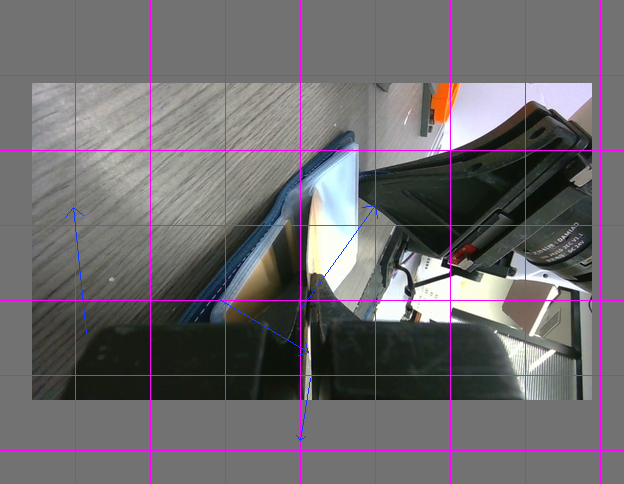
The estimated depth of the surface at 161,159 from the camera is 8.0 centimetres.
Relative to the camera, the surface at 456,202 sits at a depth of 19.2 centimetres.
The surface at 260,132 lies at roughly 11.3 centimetres from the camera.
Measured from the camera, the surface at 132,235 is 7.8 centimetres away.
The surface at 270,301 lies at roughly 13.7 centimetres from the camera.
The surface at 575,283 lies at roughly 19.0 centimetres from the camera.
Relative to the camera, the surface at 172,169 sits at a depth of 8.3 centimetres.
